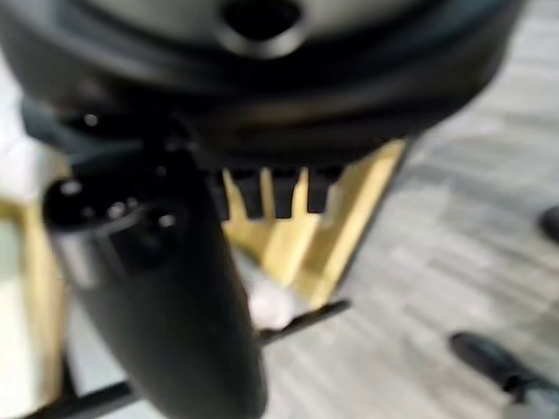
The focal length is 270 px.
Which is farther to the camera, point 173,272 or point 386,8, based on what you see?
point 173,272

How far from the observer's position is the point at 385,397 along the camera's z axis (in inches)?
26.27

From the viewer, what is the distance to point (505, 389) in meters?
0.458

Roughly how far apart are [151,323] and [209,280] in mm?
18

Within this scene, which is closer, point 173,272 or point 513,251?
point 173,272

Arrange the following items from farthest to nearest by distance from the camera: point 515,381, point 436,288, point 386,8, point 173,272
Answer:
point 436,288, point 515,381, point 173,272, point 386,8

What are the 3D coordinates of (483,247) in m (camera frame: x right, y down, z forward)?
(0.420, 0.080, 0.550)

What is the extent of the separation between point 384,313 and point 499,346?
0.233 metres

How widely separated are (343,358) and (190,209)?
83.0cm

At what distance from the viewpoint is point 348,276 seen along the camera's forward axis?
0.754 meters

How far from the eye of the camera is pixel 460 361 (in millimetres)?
564

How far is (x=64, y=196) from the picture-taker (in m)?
0.061

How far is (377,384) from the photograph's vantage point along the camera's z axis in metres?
0.683

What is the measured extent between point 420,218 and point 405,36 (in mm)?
672

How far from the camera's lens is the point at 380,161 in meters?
0.566

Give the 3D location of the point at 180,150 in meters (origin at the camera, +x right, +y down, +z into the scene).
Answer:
(-0.023, -0.014, 0.064)

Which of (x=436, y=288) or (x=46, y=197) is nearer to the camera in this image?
(x=46, y=197)

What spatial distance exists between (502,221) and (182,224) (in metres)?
0.659

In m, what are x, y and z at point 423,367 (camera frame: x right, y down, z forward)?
(0.336, 0.370, 0.614)

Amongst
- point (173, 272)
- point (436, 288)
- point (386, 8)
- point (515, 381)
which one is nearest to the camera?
point (386, 8)

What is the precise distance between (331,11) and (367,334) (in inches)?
31.20

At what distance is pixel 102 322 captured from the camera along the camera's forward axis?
70 millimetres

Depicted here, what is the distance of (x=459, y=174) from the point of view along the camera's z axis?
23.11 inches
